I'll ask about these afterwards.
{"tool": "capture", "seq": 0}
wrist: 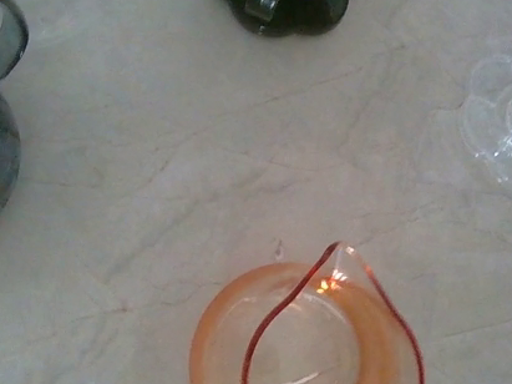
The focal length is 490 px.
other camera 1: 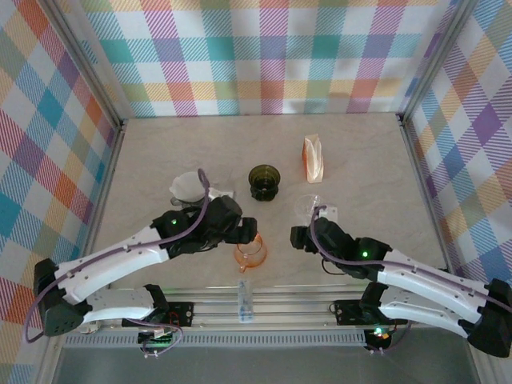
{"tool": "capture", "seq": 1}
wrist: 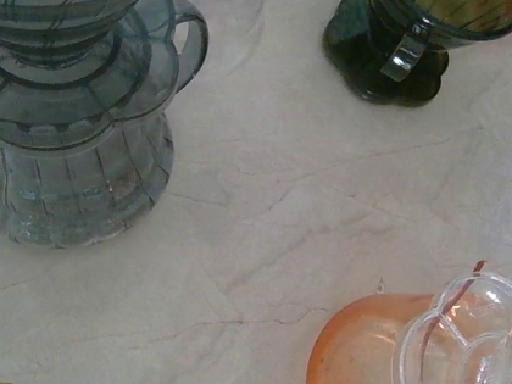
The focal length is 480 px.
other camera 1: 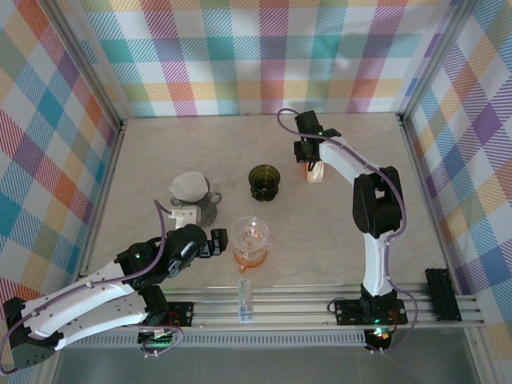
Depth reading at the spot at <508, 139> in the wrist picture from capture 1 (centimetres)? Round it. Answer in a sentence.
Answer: The depth is 36 cm.
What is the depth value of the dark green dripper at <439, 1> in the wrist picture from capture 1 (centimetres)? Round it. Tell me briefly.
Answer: Approximately 34 cm.
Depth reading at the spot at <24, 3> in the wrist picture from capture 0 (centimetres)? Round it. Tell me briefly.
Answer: Depth: 28 cm.
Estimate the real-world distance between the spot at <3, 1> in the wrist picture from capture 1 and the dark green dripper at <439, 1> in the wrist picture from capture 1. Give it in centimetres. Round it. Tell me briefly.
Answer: Roughly 31 cm.
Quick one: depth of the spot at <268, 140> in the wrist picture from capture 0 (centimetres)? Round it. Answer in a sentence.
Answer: Its depth is about 29 cm.
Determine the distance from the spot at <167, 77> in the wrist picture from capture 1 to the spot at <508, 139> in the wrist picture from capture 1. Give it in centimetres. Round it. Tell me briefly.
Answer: Roughly 29 cm.
